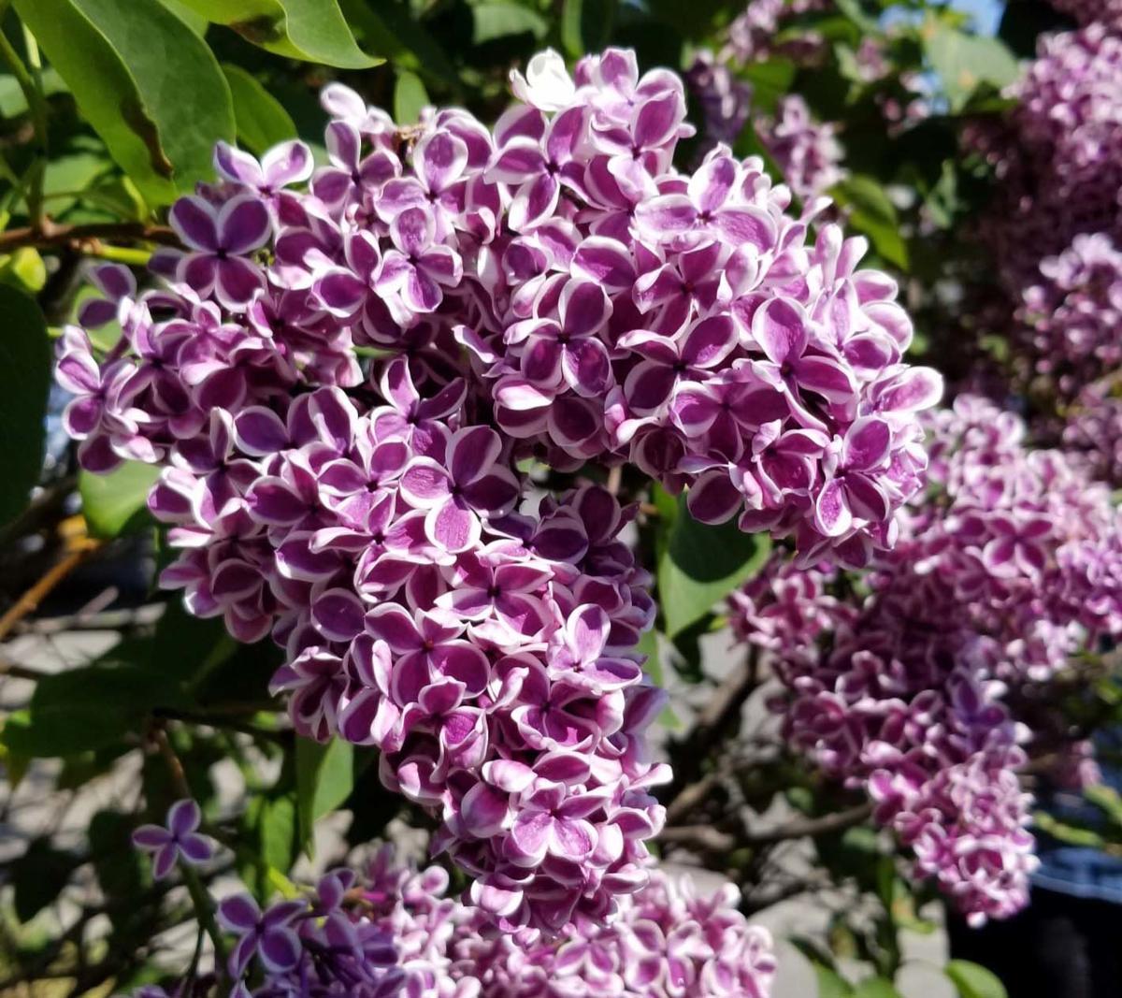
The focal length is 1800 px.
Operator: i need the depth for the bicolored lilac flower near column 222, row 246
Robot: 0.304 m
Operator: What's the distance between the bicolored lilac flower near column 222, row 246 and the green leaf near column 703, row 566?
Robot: 0.136 m
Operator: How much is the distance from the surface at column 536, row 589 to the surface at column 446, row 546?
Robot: 0.016 m
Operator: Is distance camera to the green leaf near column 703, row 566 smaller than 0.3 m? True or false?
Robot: false
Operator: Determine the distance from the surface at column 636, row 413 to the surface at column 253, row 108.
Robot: 0.124 m
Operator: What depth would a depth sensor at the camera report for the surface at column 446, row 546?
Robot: 0.284 m
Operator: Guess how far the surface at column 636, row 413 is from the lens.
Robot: 0.289 m
